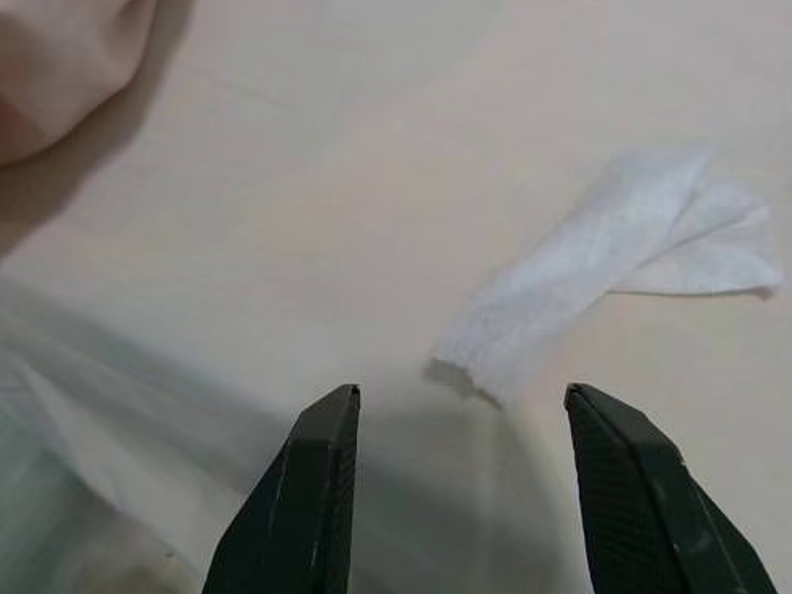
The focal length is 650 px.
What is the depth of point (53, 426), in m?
0.329
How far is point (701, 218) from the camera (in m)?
0.198
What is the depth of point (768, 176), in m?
0.202
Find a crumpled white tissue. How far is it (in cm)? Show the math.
Position in the image: (605, 264)
Edges: (447, 330), (755, 199)
Apparent size = sqrt((755 - 447)^2 + (330 - 199)^2) = 335 px
Real size: about 10.3 cm
Distance from the camera = focal length * real size / apparent size = 650 * 10.3 / 335 = 20.0 cm
